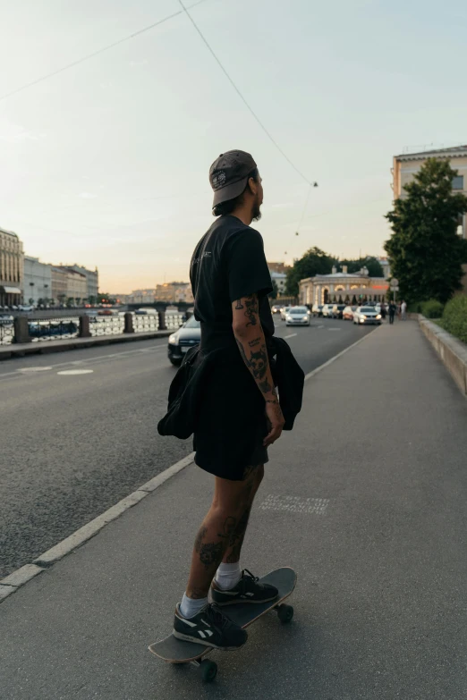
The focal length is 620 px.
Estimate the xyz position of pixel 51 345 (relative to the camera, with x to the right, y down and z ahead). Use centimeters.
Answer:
(-642, -16, 2177)

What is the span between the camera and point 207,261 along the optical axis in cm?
250

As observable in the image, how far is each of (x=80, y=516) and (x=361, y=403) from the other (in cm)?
582

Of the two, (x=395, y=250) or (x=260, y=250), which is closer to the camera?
(x=260, y=250)

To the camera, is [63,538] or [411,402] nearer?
[63,538]

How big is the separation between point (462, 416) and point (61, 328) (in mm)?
21866

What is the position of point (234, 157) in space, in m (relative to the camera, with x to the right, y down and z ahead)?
(0.01, -0.80, 2.57)

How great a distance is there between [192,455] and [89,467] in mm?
1014

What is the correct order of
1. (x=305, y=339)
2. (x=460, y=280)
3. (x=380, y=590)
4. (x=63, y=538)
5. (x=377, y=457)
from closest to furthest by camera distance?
1. (x=380, y=590)
2. (x=63, y=538)
3. (x=377, y=457)
4. (x=305, y=339)
5. (x=460, y=280)

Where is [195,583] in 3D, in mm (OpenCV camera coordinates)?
(-159, 973, 2574)

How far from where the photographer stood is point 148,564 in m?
3.41

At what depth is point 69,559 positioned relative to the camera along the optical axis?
11.5 feet

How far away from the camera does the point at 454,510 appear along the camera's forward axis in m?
4.39

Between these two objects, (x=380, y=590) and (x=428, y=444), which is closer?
(x=380, y=590)

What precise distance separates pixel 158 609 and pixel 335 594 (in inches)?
34.5

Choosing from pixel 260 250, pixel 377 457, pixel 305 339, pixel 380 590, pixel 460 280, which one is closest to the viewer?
pixel 260 250

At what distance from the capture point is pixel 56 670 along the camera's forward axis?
242cm

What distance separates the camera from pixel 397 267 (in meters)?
52.3

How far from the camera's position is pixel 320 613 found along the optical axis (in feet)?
9.49

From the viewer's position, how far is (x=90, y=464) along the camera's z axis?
5871 millimetres

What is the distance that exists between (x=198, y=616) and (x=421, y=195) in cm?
5415

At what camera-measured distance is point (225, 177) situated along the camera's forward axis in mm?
2564

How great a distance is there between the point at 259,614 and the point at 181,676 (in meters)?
0.47
